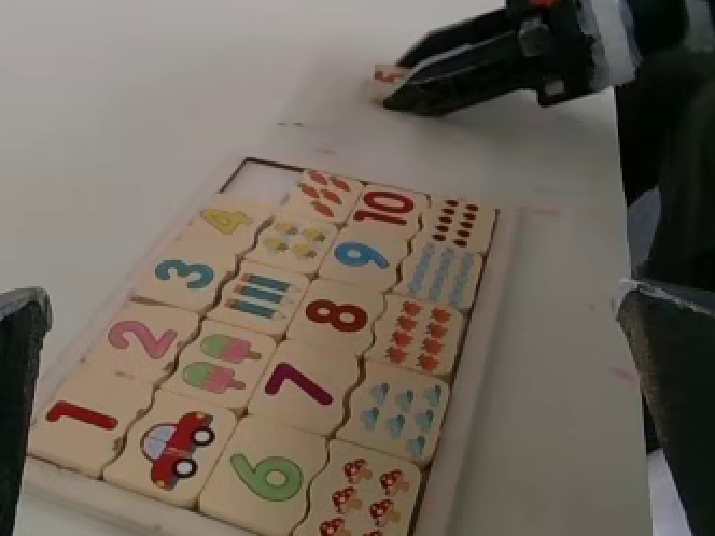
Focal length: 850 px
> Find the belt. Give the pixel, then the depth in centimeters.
no belt visible
> Where in the image can you see a tile?
(388,80)
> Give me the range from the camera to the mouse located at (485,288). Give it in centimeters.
no mouse in this image
> Roughly how far is the point at (1,270) from the board located at (291,362) in the actual scene? Give it in centimeters.
11.6 cm
